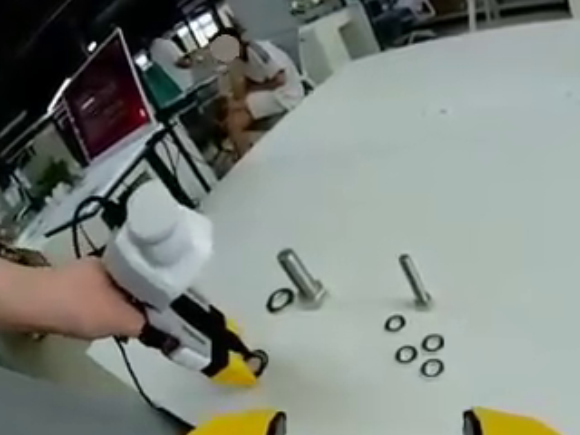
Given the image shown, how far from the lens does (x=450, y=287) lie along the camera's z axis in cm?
32.4

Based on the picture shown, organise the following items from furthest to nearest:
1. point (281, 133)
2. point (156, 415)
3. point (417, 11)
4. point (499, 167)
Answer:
1. point (417, 11)
2. point (281, 133)
3. point (499, 167)
4. point (156, 415)

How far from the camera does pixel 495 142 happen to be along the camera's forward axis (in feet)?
1.55

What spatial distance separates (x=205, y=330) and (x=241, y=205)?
0.39 meters

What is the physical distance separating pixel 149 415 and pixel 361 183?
42.8 cm

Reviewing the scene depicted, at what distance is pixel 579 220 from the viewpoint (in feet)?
0.97

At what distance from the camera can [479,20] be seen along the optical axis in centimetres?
421.5

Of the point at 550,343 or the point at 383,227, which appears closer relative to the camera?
the point at 550,343

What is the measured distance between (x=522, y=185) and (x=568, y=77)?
0.36m

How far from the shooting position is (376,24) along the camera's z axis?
4189 millimetres

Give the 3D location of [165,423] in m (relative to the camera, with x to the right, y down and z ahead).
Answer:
(-0.148, 0.223, 0.367)

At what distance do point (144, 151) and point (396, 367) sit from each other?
2.200 feet

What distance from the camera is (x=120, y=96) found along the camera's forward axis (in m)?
0.80

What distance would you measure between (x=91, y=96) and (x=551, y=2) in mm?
5562

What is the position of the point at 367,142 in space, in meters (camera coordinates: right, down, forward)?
(0.134, -0.135, 0.662)

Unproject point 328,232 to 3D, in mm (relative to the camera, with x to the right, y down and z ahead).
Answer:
(50, 20, 492)

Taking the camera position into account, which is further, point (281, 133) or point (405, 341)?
point (281, 133)

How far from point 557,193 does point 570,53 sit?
1.715 ft

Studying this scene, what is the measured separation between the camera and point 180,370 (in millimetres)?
422

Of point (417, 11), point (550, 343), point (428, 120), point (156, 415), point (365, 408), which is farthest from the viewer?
point (417, 11)

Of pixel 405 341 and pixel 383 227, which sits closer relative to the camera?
pixel 405 341

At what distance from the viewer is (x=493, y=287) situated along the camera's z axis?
0.976ft

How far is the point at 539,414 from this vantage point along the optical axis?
0.628 feet
